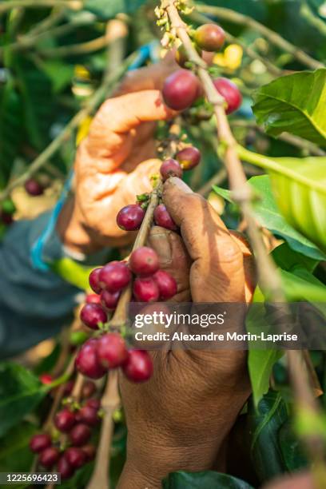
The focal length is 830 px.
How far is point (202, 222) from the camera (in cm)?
28.5
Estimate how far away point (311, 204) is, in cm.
24.9
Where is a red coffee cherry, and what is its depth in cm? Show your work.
Location: (180, 89)
Opposite edges: (171, 108), (190, 71)
Apparent size = sqrt((190 - 171)^2 + (108 - 71)^2) = 42 px
True size: about 1.5 cm
Distance from the camera = focal length * true size / apparent size = 830 * 1.5 / 42 = 29.6 cm
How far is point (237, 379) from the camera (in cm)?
29.2
